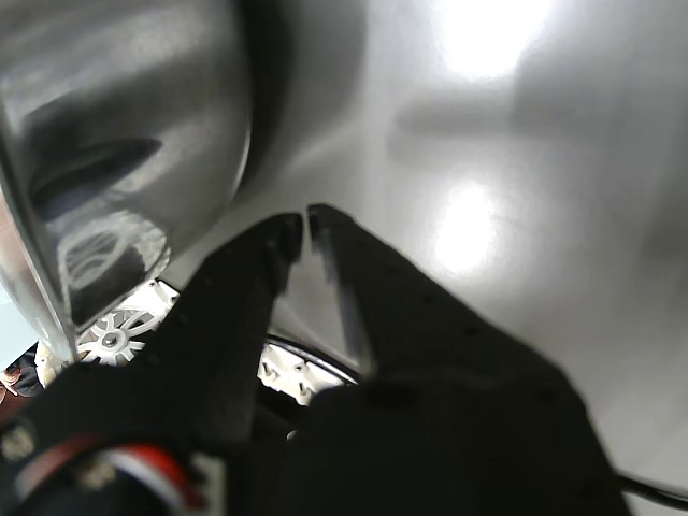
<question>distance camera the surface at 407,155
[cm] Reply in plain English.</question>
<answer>The surface at 407,155 is at a depth of 14.1 centimetres.</answer>
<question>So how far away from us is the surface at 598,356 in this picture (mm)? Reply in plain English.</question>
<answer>The depth of the surface at 598,356 is 137 millimetres.</answer>
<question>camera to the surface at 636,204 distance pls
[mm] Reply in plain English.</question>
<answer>The camera is separated from the surface at 636,204 by 102 millimetres.</answer>
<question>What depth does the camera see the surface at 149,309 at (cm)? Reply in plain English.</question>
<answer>The depth of the surface at 149,309 is 29.0 centimetres.</answer>
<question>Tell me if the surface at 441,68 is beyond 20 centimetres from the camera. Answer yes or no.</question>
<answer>No.</answer>
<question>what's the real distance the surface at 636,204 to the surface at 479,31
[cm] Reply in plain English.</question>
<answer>As the crow flies, the surface at 636,204 to the surface at 479,31 is 6.3 centimetres.</answer>
